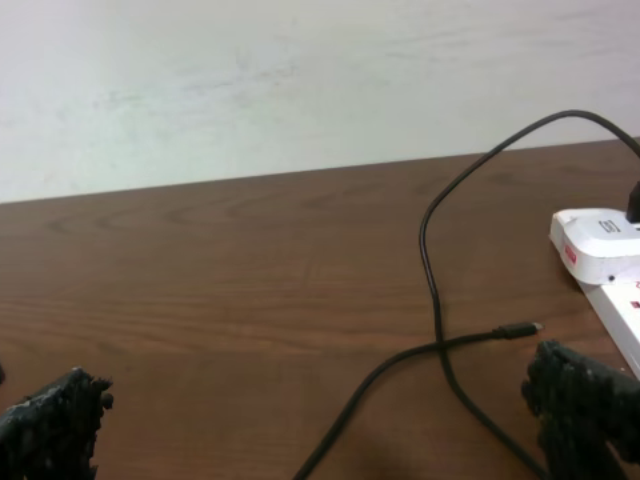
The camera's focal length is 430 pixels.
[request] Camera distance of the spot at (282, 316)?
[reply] 36.5 centimetres.
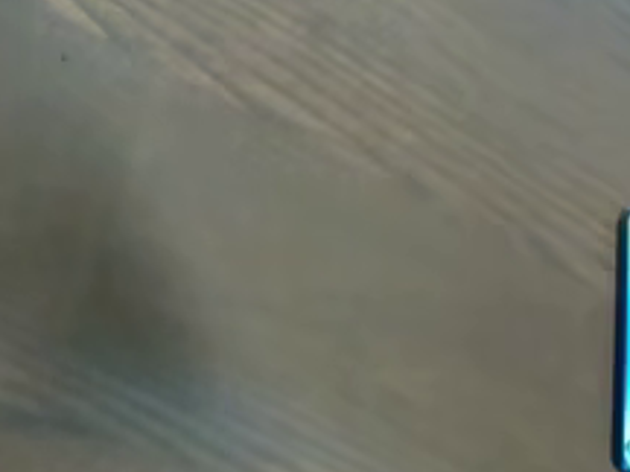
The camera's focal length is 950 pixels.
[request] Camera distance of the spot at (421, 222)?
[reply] 48.6 centimetres.
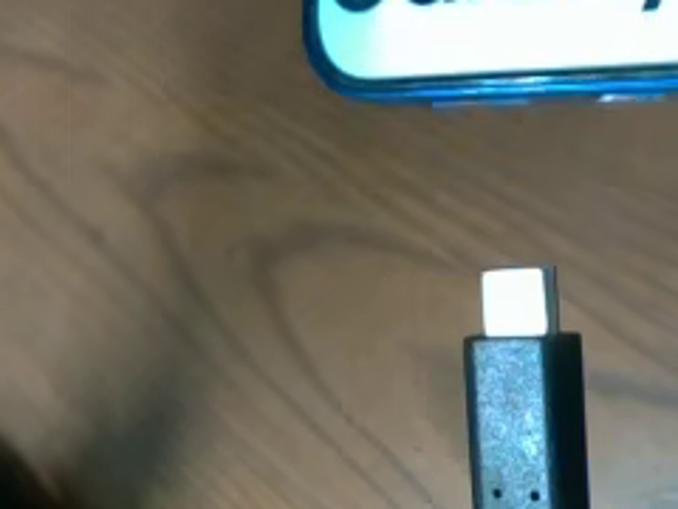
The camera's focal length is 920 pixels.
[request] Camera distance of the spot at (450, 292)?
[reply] 33.7 centimetres.
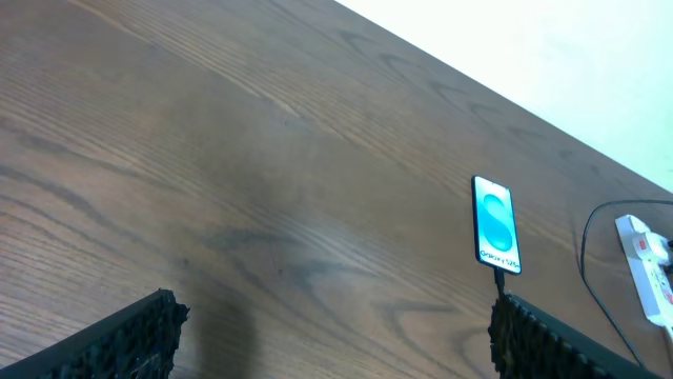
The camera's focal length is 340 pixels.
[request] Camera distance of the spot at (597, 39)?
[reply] 62.5 centimetres.
